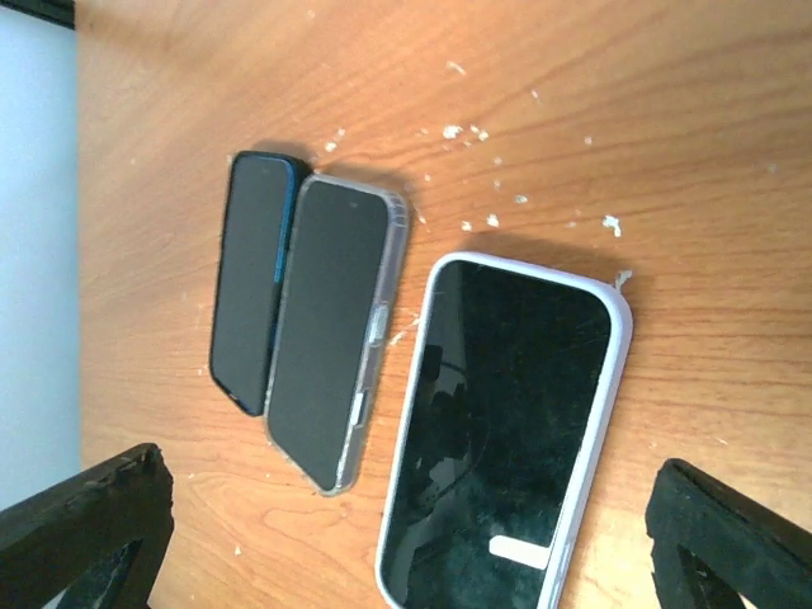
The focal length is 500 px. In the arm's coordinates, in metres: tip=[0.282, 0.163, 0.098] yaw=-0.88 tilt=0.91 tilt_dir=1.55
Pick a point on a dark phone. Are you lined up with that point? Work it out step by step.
Dark phone: pixel (267, 180)
Spot straight below the gripper: (587, 420)
Gap right in the picture ≈ -0.180 m
Gap up in the picture ≈ 0.112 m
Picture right, in the arm's axes = (cos(yaw), sin(yaw)) = (cos(-0.88), sin(-0.88)) = (0.637, -0.771)
Picture up, in the arm's axes = (-sin(yaw), cos(yaw)) = (0.771, 0.637)
Move = gap right × picture right + gap up × picture up = -0.180 × (0.637, -0.771) + 0.112 × (0.771, 0.637) = (-0.028, 0.210) m
Target = tip + move = (0.282, 0.163) + (-0.028, 0.210) = (0.254, 0.373) m
Distance to move = √((-0.028)² + 0.210²) = 0.212 m
Lined up (within 0.02 m)? 0.212 ≥ 0.02, so no
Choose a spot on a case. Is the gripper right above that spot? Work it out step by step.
Case: pixel (551, 558)
Spot straight below the gripper: (587, 420)
Gap right in the picture ≈ -0.014 m
Gap up in the picture ≈ -0.045 m
Picture right, in the arm's axes = (cos(yaw), sin(yaw)) = (cos(-0.88), sin(-0.88)) = (0.637, -0.771)
Picture up, in the arm's axes = (-sin(yaw), cos(yaw)) = (0.771, 0.637)
Move = gap right × picture right + gap up × picture up = -0.014 × (0.637, -0.771) + (-0.045) × (0.771, 0.637) = (-0.044, -0.018) m
Target = tip + move = (0.282, 0.163) + (-0.044, -0.018) = (0.238, 0.145) m
Distance to move = √((-0.044)² + (-0.018)²) = 0.048 m
Lined up (within 0.02 m)? 0.048 ≥ 0.02, so no
